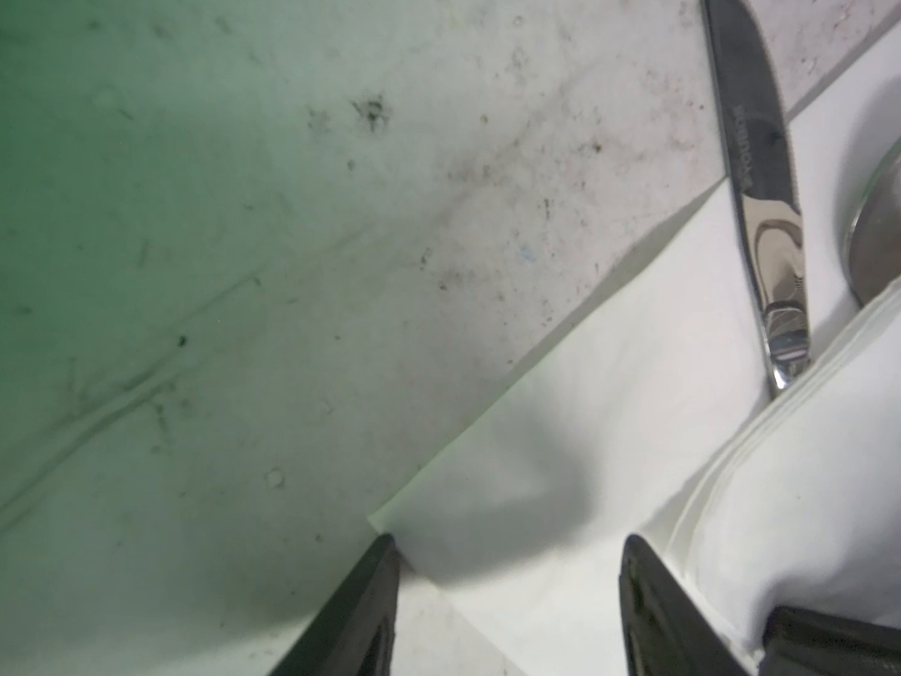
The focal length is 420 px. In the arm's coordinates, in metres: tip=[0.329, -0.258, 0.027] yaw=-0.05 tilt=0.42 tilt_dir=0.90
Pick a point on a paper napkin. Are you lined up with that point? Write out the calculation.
Paper napkin: at (574, 419)
Going straight down, the gripper lands at: (499, 535)
Gap right in the image ≈ 0.019 m
Gap up in the image ≈ 0.026 m
Image right, in the arm's axes = (cos(yaw), sin(yaw)) = (cos(-0.05), sin(-0.05)) = (0.999, -0.050)
Image up, in the arm's axes = (-sin(yaw), cos(yaw)) = (0.050, 0.999)
Move = gap right × image right + gap up × image up = 0.019 × (0.999, -0.050) + 0.026 × (0.050, 0.999) = (0.020, 0.025) m
Goal = tip + move = (0.329, -0.258) + (0.020, 0.025) = (0.349, -0.233) m
Length of the move = √(0.020² + 0.025²) = 0.032 m
Lined up (within 0.02 m)? 0.032 ≥ 0.02, so no
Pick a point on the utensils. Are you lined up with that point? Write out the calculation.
Utensils: at (760, 166)
Going straight down, the gripper lands at: (499, 535)
Gap right in the image ≈ 0.067 m
Gap up in the image ≈ 0.084 m
Image right, in the arm's axes = (cos(yaw), sin(yaw)) = (cos(-0.05), sin(-0.05)) = (0.999, -0.050)
Image up, in the arm's axes = (-sin(yaw), cos(yaw)) = (0.050, 0.999)
Move = gap right × image right + gap up × image up = 0.067 × (0.999, -0.050) + 0.084 × (0.050, 0.999) = (0.071, 0.081) m
Goal = tip + move = (0.329, -0.258) + (0.071, 0.081) = (0.400, -0.177) m
Length of the move = √(0.071² + 0.081²) = 0.108 m
Lined up (within 0.02 m)? 0.108 ≥ 0.02, so no
